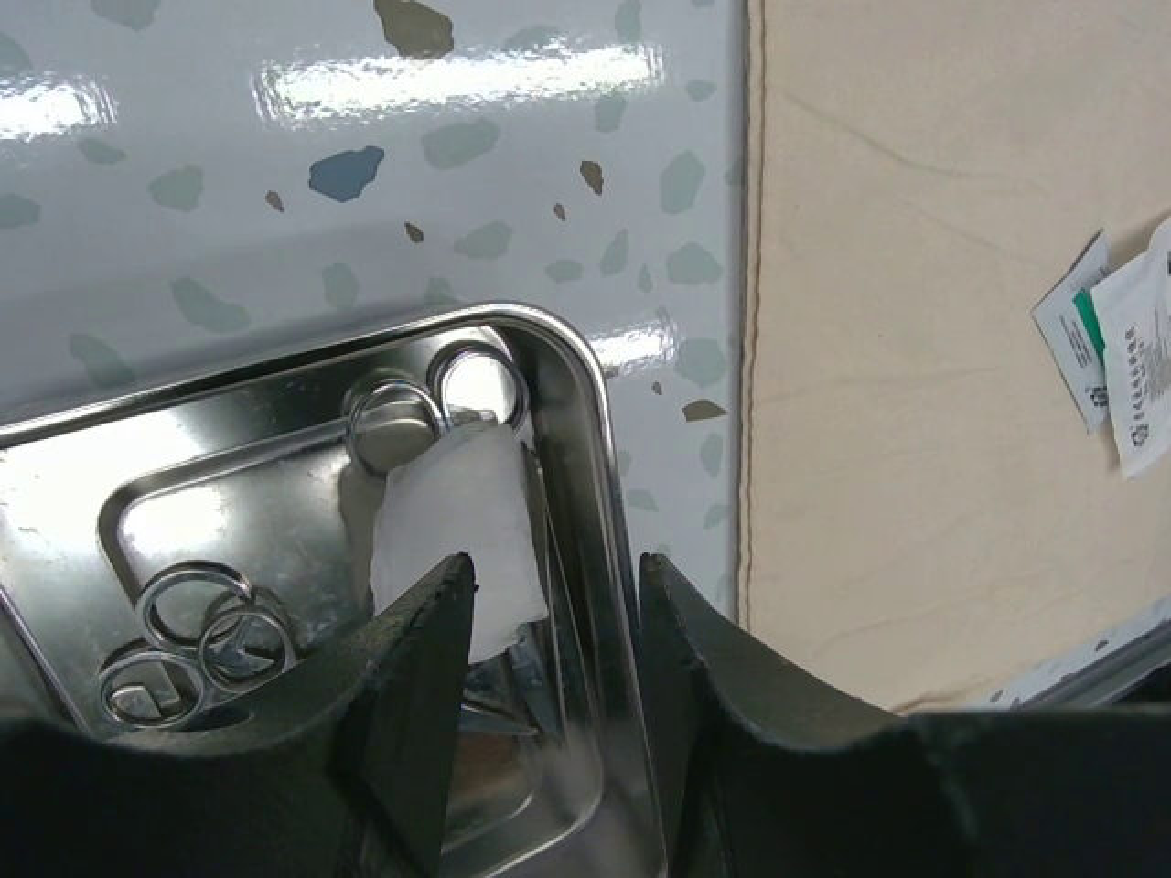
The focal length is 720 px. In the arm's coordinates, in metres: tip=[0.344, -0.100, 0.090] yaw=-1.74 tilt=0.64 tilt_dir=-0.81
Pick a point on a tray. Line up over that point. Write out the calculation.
Tray: pixel (275, 494)
Where the gripper would land: (476, 462)
Offset right in the image ≈ -0.054 m
Offset up in the image ≈ -0.006 m
Image right, in the arm's axes = (cos(yaw), sin(yaw)) = (cos(-1.74), sin(-1.74)) = (-0.168, -0.986)
Image up, in the arm's axes = (-sin(yaw), cos(yaw)) = (0.986, -0.168)
Move = offset right * image right + offset up * image up = -0.054 * (-0.168, -0.986) + (-0.006) * (0.986, -0.168) = (0.003, 0.054) m
Target = tip + move = (0.344, -0.100) + (0.003, 0.054) = (0.347, -0.046) m
Distance to move = sqrt(0.003^2 + 0.054^2) = 0.054 m
Lined up to begin with (within 0.02 m)? 0.054 >= 0.02, so no
